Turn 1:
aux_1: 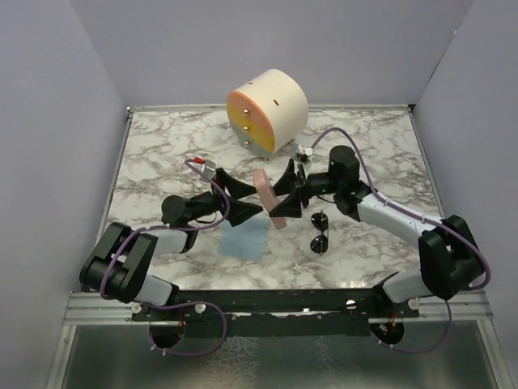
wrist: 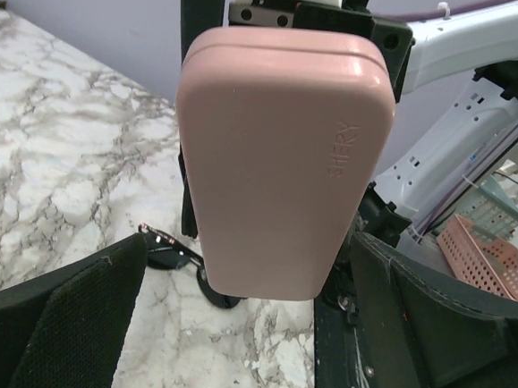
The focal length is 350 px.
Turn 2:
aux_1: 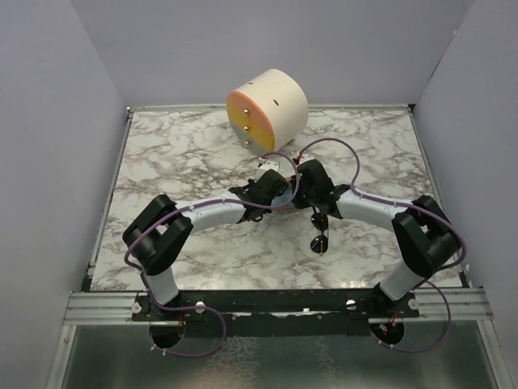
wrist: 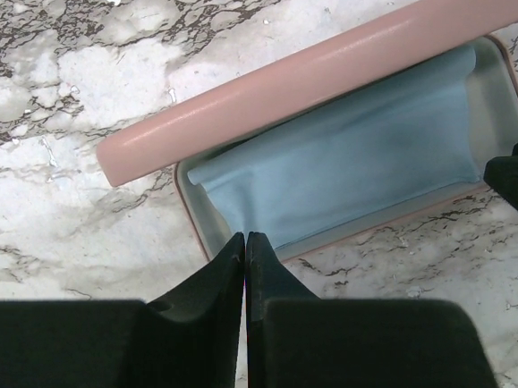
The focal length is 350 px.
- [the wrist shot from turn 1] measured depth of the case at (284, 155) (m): 0.119
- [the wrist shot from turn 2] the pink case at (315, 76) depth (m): 0.094
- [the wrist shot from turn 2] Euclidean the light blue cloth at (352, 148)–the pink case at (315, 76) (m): 0.085
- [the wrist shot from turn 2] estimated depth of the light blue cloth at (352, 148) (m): 0.172
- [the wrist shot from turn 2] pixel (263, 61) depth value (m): 0.175
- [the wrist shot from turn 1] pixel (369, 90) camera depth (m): 0.098
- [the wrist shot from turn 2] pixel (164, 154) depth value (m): 0.102
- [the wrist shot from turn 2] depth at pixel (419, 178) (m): 0.171
